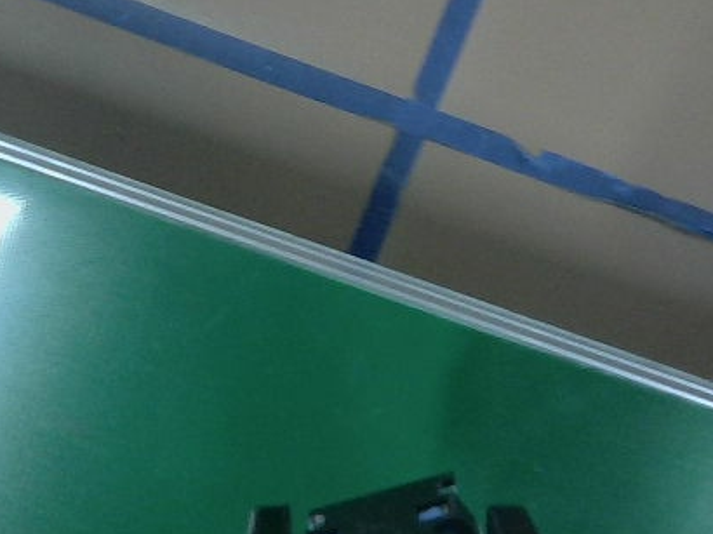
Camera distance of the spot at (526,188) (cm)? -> 26.8 centimeters
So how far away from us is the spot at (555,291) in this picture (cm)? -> 27.5 centimeters
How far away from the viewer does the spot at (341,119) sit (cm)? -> 26.5 centimeters
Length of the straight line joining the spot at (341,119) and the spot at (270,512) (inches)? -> 5.8 inches
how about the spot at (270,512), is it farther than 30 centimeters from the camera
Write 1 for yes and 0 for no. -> 0
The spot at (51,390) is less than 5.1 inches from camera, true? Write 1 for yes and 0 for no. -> 0
